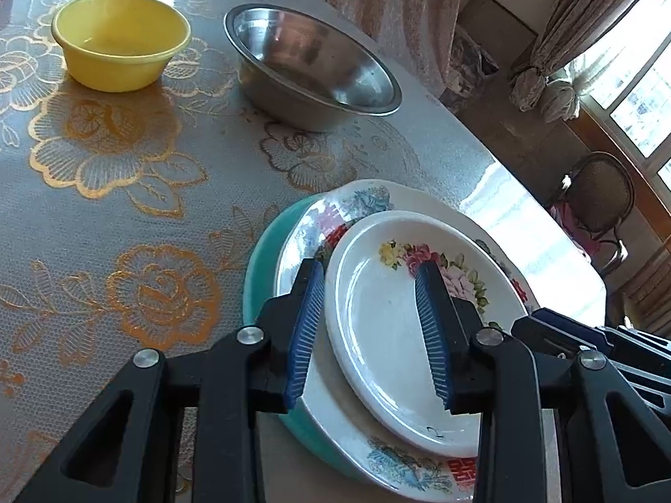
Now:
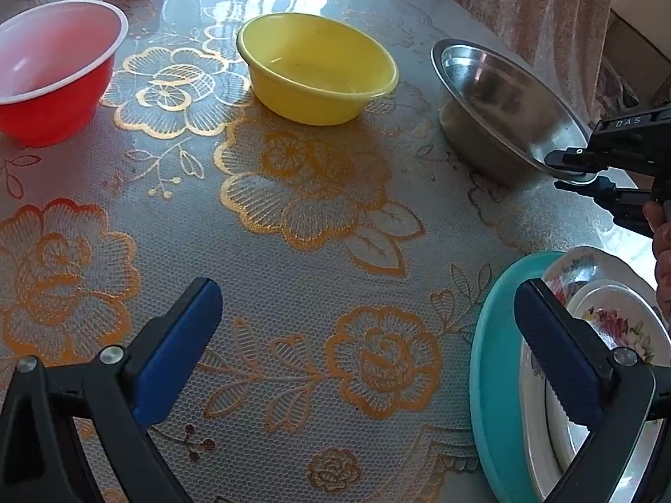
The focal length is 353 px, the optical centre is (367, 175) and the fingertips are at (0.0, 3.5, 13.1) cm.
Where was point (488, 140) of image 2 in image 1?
[279, 89]
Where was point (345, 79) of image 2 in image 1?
[144, 47]
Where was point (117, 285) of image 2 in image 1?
out of view
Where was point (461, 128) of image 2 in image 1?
[254, 82]
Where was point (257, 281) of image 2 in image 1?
[53, 228]
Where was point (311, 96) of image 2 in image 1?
[108, 64]
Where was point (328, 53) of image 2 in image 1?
[135, 27]
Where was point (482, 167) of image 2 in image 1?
[280, 117]
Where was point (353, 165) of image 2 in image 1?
[145, 124]
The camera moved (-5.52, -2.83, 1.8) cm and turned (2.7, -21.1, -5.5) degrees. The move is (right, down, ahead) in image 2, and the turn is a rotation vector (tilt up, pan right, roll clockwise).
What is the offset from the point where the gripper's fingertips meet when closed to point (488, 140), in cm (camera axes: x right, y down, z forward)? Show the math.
Same point in image 1: (279, 89)
Lens distortion: too large to triangulate
Estimated depth ≈ 24.4 cm
Right of the camera ≈ 8.8 cm
Down from the camera ≈ -2.5 cm
From the fingertips = (right, down, depth) - fingertips = (8.8, -2.5, 24.4) - (0.0, 3.5, 13.1) = (8.8, -6.0, 11.3) cm
Between the fingers? no
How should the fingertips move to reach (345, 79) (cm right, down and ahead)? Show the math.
Same point in image 1: (144, 47)
Lens distortion: too large to triangulate
Estimated depth ≈ 28.1 cm
Right of the camera ≈ -1.8 cm
Down from the camera ≈ -7.9 cm
From the fingertips = (right, down, depth) - fingertips = (-1.8, -7.9, 28.1) - (0.0, 3.5, 13.1) = (-1.8, -11.4, 15.0) cm
Between the fingers? no
